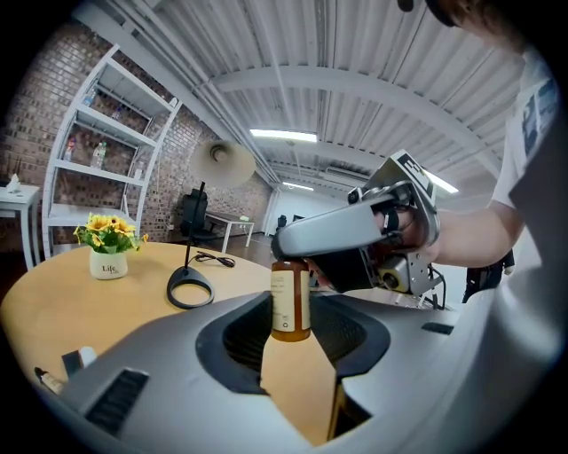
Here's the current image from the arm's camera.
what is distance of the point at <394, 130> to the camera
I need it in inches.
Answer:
68.1
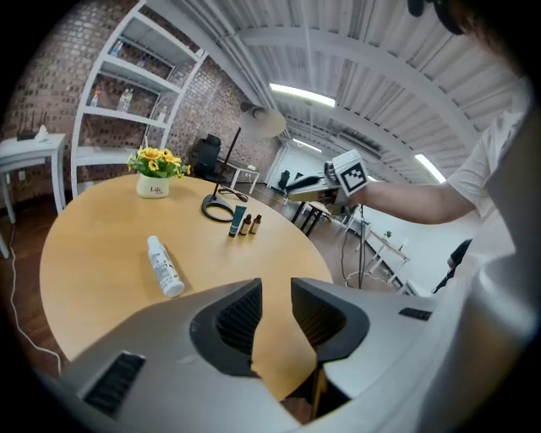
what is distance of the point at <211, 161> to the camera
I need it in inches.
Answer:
89.3
